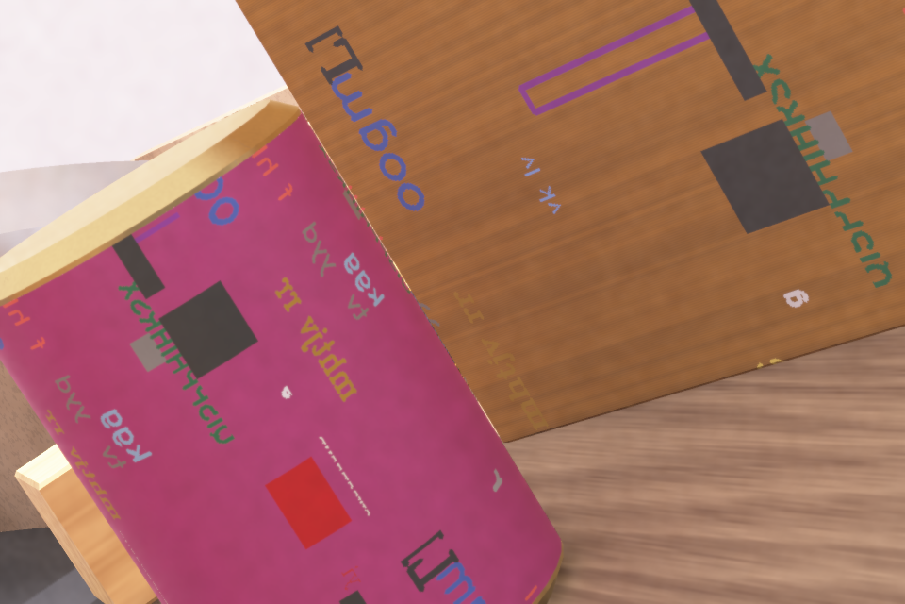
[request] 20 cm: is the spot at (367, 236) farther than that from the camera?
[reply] yes
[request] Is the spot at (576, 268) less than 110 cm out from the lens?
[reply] yes
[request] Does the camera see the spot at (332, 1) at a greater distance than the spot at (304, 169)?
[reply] yes
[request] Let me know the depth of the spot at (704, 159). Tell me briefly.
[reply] The spot at (704, 159) is at a depth of 42.3 cm.
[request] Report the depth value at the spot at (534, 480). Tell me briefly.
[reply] The spot at (534, 480) appears at a camera distance of 45.9 cm.
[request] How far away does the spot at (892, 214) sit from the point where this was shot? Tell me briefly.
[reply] From the lens, the spot at (892, 214) is about 40.5 cm away.
